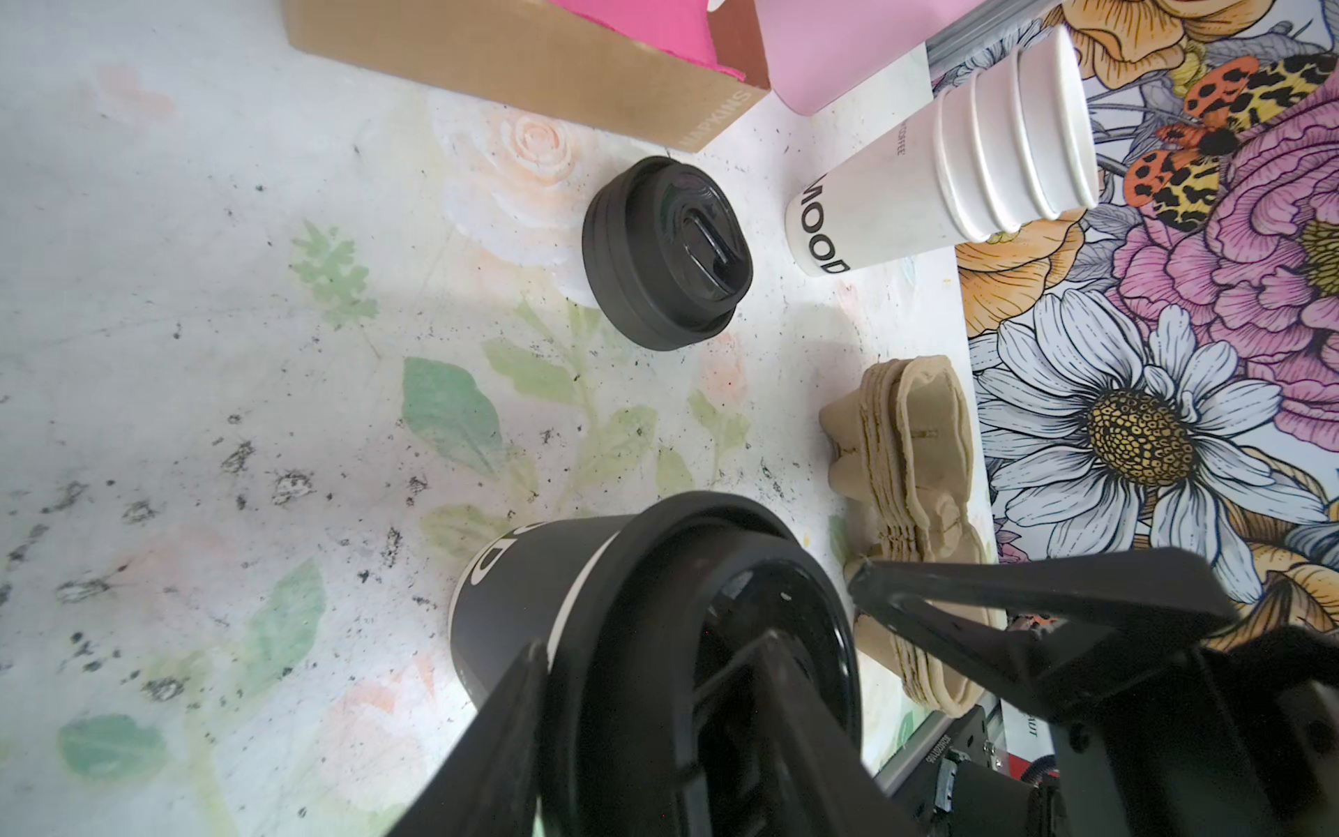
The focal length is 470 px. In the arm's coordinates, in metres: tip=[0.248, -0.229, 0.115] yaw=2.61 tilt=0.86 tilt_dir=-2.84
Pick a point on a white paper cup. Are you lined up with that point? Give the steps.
White paper cup: at (1057, 123)
Where the gripper would land if lowered straight down: (655, 671)
Offset right in the picture ≈ 0.219 m
Offset up in the picture ≈ 0.190 m
Picture right, in the arm's axes = (cos(yaw), sin(yaw)) = (cos(2.61), sin(2.61)) = (-0.862, 0.507)
Picture up, in the arm's axes = (-sin(yaw), cos(yaw)) = (-0.507, -0.862)
Move = offset right * picture right + offset up * picture up = 0.219 * (-0.862, 0.507) + 0.190 * (-0.507, -0.862) = (-0.285, -0.053) m
Target = tip + move = (0.248, -0.229) + (-0.285, -0.053) = (-0.037, -0.282) m
Length of the move = sqrt((-0.285)^2 + (-0.053)^2) = 0.290 m
Lined up (within 0.02 m)? 0.290 >= 0.02, so no
